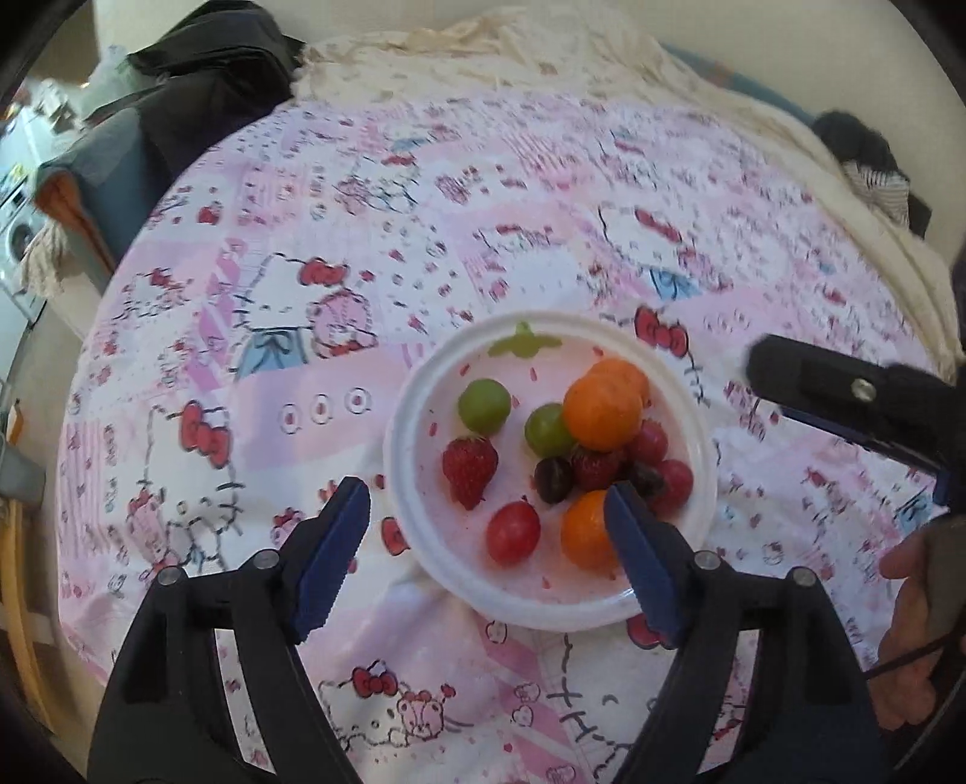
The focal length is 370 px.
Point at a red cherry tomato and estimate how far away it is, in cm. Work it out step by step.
Position in the image: (514, 526)
Opposite edges: (486, 547), (539, 520)
Span in the image = sqrt((539 - 486)^2 + (547 - 520)^2) = 59 px
Actual span: about 3.0 cm
Depth = focal length * actual span / span in the image = 370 * 3.0 / 59 = 18.8 cm
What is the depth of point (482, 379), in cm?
21.8
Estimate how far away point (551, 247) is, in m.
0.302
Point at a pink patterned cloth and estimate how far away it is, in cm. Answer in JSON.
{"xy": [266, 316], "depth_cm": 23.3}
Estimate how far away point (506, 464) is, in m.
0.216
